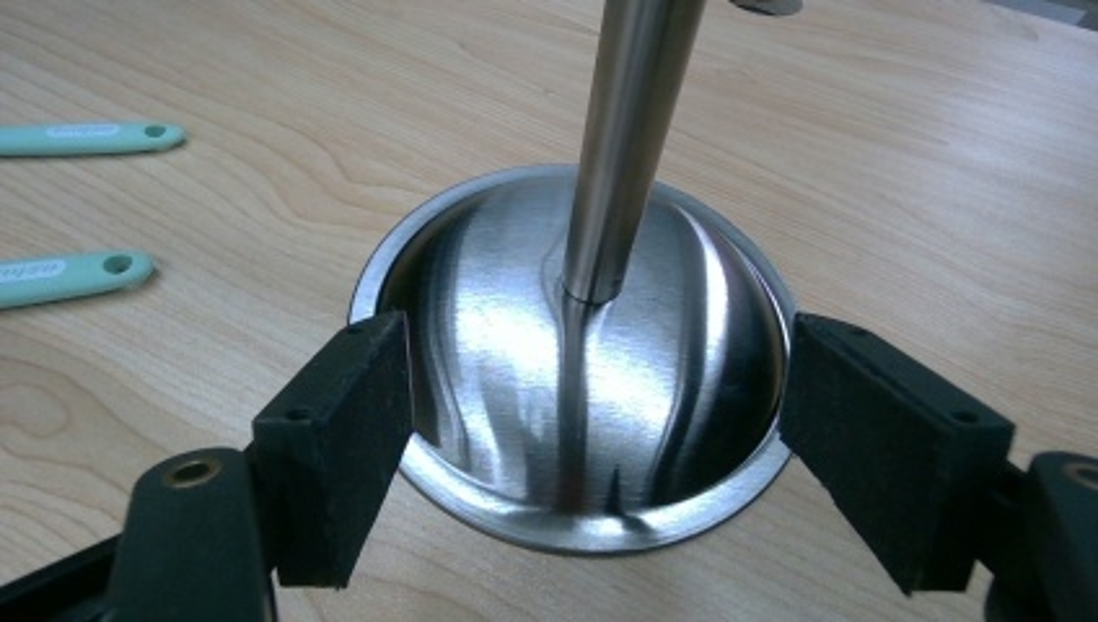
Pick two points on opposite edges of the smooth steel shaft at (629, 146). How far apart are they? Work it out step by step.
Physical span ≈ 1.7 cm
Endpoints: (587, 135), (659, 155)
Span in pixels = √((659 - 587)² + (155 - 135)²) = 75 px
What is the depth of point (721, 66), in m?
0.28
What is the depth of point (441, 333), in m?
0.17
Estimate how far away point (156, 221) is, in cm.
19.5
